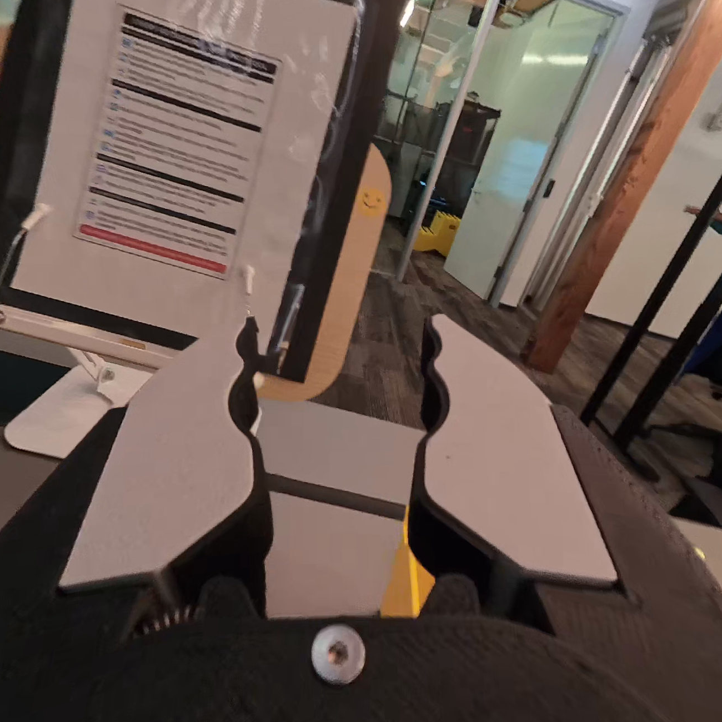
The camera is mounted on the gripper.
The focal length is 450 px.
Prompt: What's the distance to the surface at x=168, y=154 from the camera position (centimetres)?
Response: The depth is 34.2 cm.

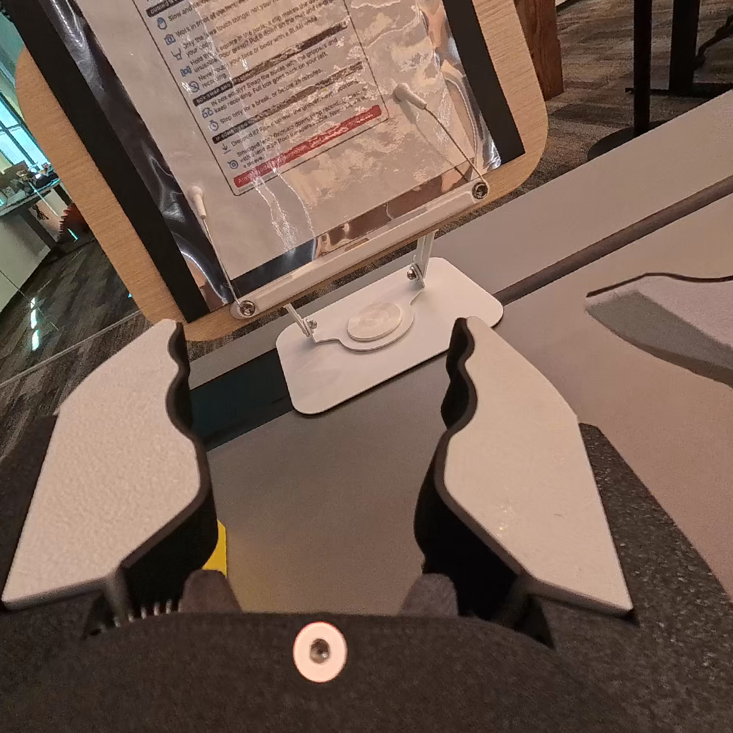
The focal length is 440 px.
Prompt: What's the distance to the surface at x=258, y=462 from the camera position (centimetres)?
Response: The depth is 39.5 cm.

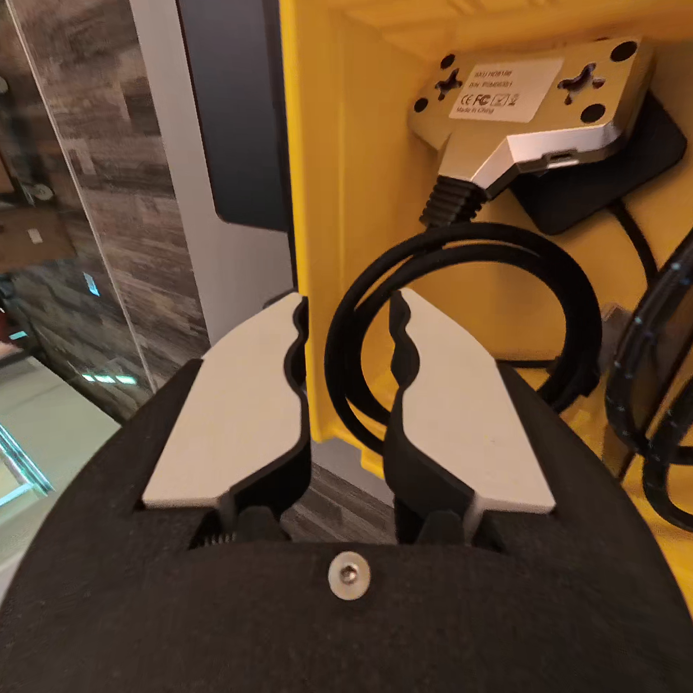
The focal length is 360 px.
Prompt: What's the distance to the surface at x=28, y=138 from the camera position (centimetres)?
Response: The depth is 220.9 cm.

